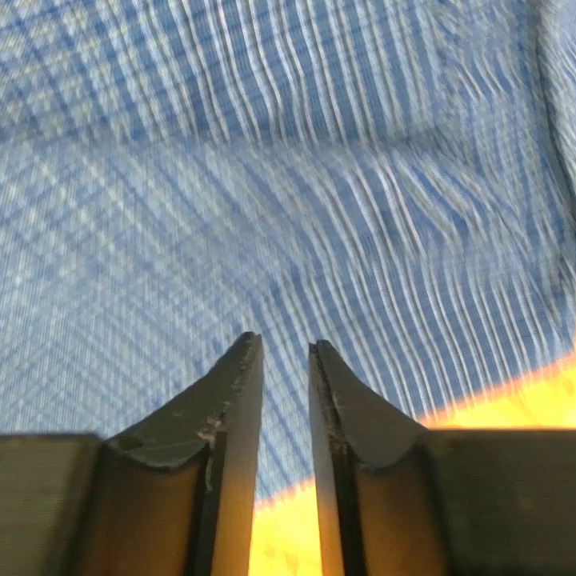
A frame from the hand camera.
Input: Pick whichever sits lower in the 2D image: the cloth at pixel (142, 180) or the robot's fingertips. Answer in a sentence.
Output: The robot's fingertips are lower in the 2D image.
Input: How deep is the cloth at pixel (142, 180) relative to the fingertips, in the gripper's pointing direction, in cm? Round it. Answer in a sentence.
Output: For the fingertips to be even with the cloth at pixel (142, 180), the arm must advance 5 cm.
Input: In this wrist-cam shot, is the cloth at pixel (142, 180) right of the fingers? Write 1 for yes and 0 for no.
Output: 0
